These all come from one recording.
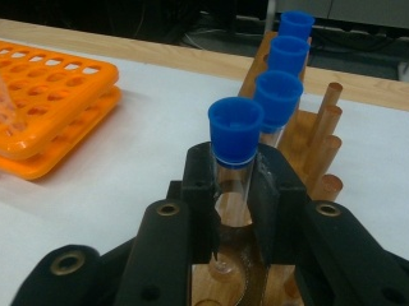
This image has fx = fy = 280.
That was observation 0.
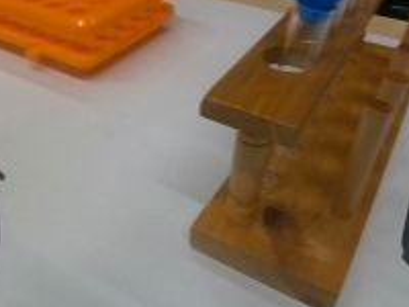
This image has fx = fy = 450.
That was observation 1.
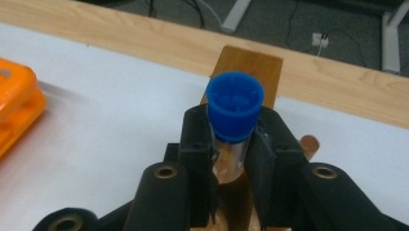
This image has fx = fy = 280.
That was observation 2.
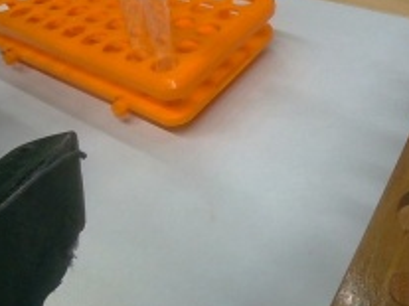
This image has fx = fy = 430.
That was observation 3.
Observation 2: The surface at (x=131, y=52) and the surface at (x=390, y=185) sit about 27.6cm from each other.
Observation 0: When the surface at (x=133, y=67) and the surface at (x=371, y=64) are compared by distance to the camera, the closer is the surface at (x=133, y=67).
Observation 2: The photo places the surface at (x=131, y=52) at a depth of 31.9cm.
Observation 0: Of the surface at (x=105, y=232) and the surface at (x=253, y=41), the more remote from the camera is the surface at (x=253, y=41).
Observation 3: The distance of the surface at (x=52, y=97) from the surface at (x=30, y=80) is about 3.8cm.
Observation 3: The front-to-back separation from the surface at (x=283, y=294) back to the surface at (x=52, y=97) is 13.6cm.
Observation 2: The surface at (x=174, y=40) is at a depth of 33.6cm.
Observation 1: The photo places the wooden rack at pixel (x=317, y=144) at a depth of 25.7cm.
